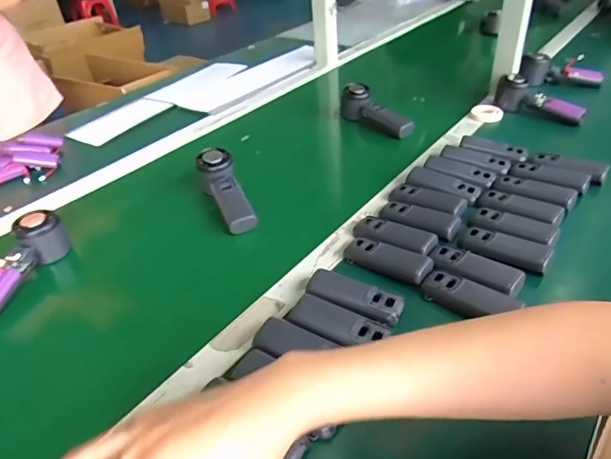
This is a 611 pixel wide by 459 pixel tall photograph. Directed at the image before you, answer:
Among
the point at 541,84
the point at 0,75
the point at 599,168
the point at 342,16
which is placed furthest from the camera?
the point at 342,16

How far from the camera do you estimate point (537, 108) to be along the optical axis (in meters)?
0.82

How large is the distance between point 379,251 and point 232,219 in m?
0.21

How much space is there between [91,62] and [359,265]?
1.26m

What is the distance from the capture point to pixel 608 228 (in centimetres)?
87.7

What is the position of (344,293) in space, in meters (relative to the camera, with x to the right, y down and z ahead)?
(0.042, 0.069, 0.499)

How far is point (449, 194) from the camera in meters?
0.64

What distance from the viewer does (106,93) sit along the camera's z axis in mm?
1146

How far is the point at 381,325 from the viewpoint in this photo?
1.539 feet

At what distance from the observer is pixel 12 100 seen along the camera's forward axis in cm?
92.4

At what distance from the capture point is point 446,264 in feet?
1.72

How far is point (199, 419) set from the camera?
0.908 feet

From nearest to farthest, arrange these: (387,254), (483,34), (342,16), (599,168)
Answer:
1. (387,254)
2. (599,168)
3. (483,34)
4. (342,16)

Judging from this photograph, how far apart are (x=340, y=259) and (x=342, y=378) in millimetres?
282

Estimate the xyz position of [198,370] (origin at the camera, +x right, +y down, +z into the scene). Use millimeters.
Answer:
(-106, 139, 456)

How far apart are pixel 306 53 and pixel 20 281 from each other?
2.934 feet

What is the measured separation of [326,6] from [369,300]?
0.81 meters

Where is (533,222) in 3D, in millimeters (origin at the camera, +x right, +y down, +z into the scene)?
(285, -8, 570)

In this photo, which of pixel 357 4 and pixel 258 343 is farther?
pixel 357 4

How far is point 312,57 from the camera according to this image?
1.17 m

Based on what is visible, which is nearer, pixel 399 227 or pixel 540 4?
pixel 399 227

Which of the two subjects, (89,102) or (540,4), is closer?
(89,102)

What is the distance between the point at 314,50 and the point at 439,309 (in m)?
0.85
